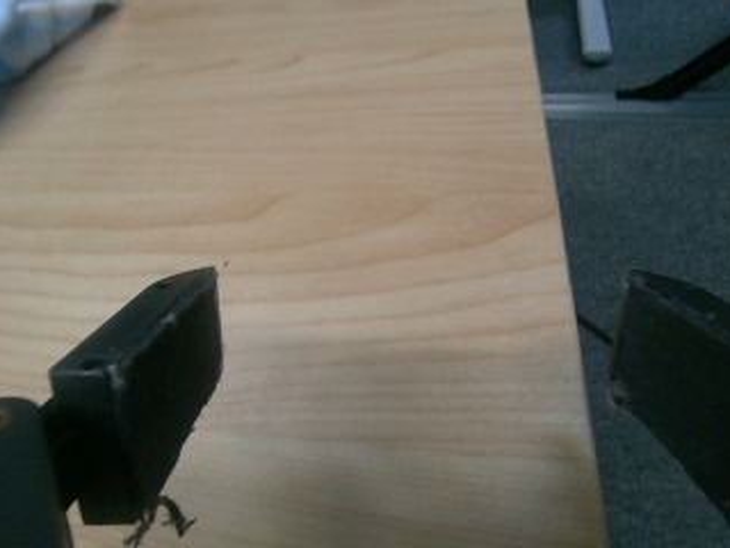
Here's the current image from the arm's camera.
The camera sees the spot at 80,430 at a depth of 2.5 in.
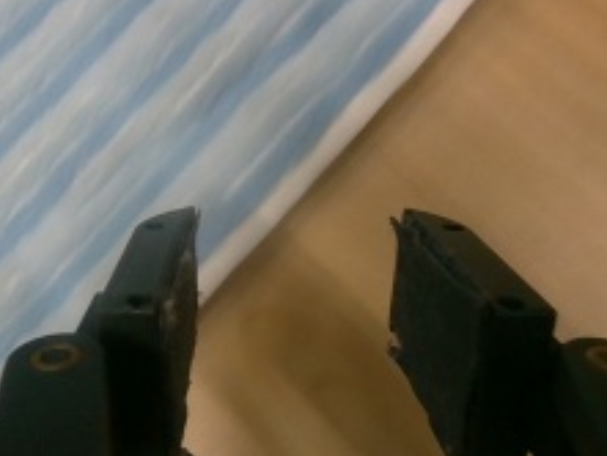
The camera sees the spot at 72,152 at a depth of 5.7 in.
